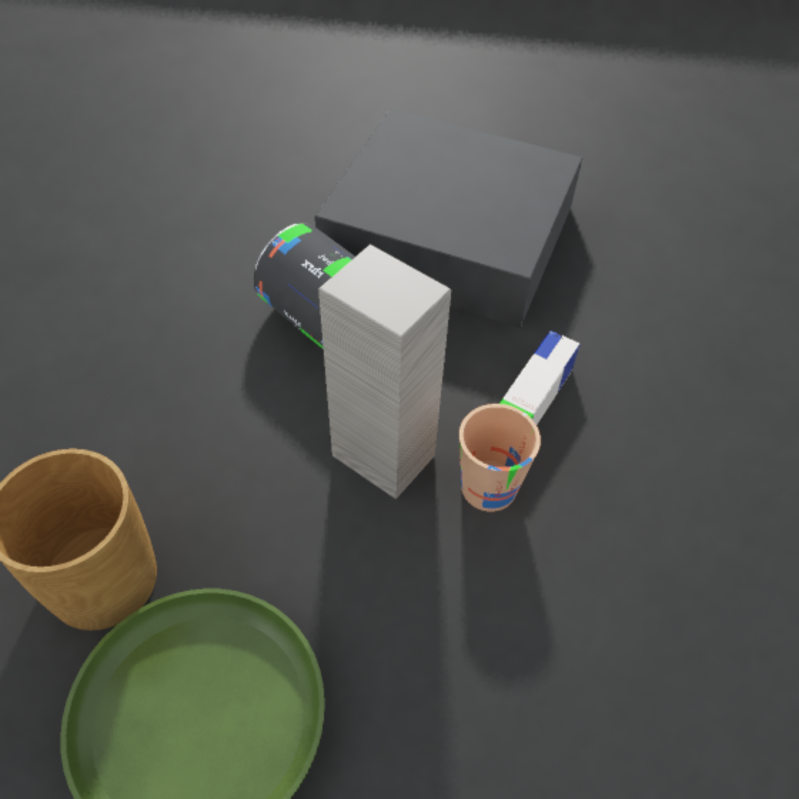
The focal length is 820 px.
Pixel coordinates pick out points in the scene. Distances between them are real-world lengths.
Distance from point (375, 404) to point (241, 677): 16.8 cm
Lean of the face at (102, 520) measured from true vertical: 5 degrees
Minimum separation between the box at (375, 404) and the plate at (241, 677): 10.6 cm
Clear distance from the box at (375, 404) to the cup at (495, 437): 1.8 cm
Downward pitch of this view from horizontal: 53 degrees
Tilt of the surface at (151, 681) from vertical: 90 degrees
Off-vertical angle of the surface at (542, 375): 90 degrees
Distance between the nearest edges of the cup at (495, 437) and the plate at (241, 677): 13.4 cm
